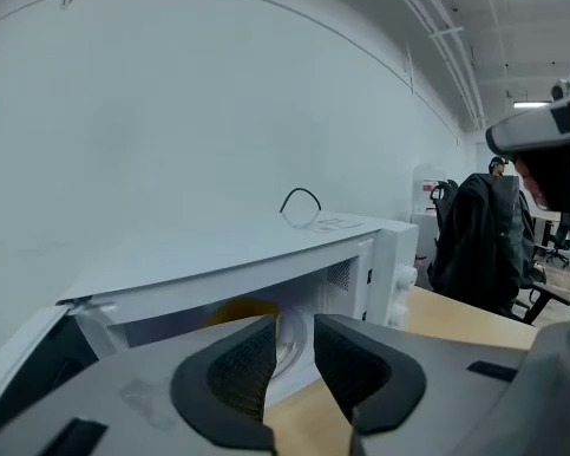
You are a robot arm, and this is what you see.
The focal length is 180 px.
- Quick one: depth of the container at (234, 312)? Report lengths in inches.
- Approximately 11.8 in
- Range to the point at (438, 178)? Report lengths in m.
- Approximately 1.229 m
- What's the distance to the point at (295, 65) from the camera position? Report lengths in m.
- Approximately 0.689 m
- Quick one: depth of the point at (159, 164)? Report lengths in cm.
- Approximately 51.7 cm
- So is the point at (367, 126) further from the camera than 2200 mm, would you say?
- No
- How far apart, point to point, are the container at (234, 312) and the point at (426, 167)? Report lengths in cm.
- Approximately 184.9 cm
